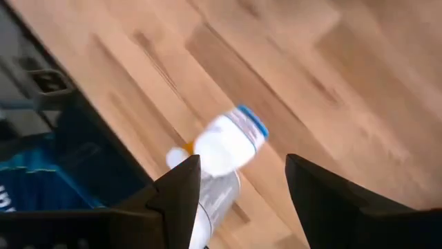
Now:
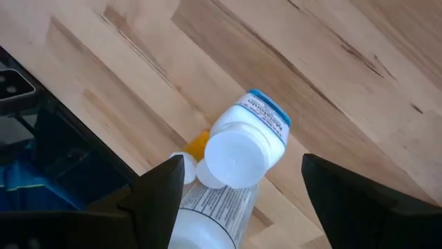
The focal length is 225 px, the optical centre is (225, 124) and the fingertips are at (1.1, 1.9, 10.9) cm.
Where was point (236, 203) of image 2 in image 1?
[217, 192]
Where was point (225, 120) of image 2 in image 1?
[214, 126]
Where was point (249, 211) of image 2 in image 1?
[228, 204]
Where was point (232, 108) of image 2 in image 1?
[220, 118]
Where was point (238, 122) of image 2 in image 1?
[223, 129]
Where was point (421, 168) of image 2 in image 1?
[367, 181]
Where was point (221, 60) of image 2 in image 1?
[219, 81]
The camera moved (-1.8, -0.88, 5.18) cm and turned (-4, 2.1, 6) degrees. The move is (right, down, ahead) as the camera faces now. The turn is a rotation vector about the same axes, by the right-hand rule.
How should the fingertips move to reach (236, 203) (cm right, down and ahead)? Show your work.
Same point in image 1: (217, 192)
Lens distortion: small
With the camera's turn undone = (217, 192) rotated by (4, -2.1, -6) degrees = (215, 176)
Parallax in y = 176 - 203 = -27 px
Pixels from centre = 176 - 124 = 52 px
Depth = (focal length * move down - pixels from centre * move ahead) / parallax = (225 * (-0.88) - 52 * 5.18) / (-27) = (-198 - 269.36) / (-27) = -467.36 / (-27) = 17.3 cm
Right of the camera = (x - centre x) * depth / focal length = (236 - 225) * 17.3 / 225 = 0.8 cm
Down from the camera = (y - centre y) * depth / focal length = (203 - 124) * 17.3 / 225 = 6.1 cm
From the fingertips = (right, down, depth) - fingertips = (0.8, 6.1, 17.3) - (1.1, 1.9, 10.9) = (-0.3, 4.2, 6.4) cm
If I closed now, would that point be between the fingertips? no
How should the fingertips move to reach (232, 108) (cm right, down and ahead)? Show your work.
Same point in image 1: (220, 118)
Lens distortion: small
With the camera's turn undone = (220, 118) rotated by (4, -2.1, -6) degrees = (210, 103)
Parallax in x = 210 - 232 = -22 px
Pixels from centre = 210 - 225 = -15 px
Depth = (focal length * move right - pixels from centre * move ahead) / parallax = (225 * (-1.8) - (-15) * 5.18) / (-22) = (-405 - (-77.7)) / (-22) = -327.3 / (-22) = 14.9 cm
Right of the camera = (x - centre x) * depth / focal length = (232 - 225) * 14.9 / 225 = 0.5 cm
Down from the camera = (y - centre y) * depth / focal length = (108 - 124) * 14.9 / 225 = -1.1 cm
From the fingertips = (right, down, depth) - fingertips = (0.5, -1.1, 14.9) - (1.1, 1.9, 10.9) = (-0.6, -3.0, 4.0) cm
If I closed now, would that point be between the fingertips? no
